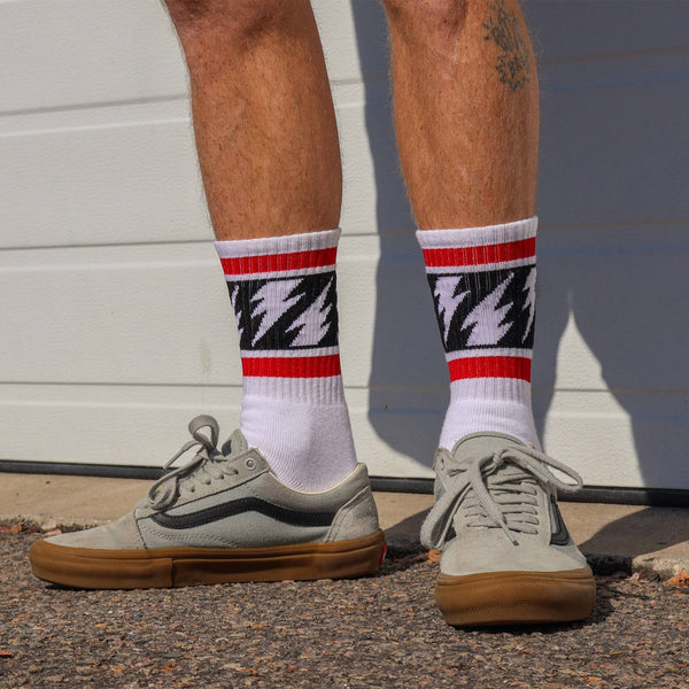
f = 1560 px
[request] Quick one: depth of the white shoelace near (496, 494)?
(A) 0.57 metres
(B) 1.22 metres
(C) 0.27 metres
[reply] (B) 1.22 metres
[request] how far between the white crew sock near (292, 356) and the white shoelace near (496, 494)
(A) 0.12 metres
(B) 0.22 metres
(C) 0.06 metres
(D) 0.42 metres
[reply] (B) 0.22 metres
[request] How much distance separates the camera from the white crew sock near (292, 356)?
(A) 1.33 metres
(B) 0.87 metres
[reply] (A) 1.33 metres
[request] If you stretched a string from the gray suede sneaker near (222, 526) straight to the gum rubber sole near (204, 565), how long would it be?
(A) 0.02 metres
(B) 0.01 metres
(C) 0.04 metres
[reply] (C) 0.04 metres
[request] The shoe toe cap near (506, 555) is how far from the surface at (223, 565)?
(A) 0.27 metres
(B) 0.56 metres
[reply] (A) 0.27 metres
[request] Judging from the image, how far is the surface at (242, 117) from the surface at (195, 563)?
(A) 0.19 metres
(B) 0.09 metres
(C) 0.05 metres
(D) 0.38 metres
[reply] (D) 0.38 metres
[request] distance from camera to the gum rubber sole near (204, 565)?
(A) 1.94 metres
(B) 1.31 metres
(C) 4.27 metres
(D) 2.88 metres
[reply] (B) 1.31 metres
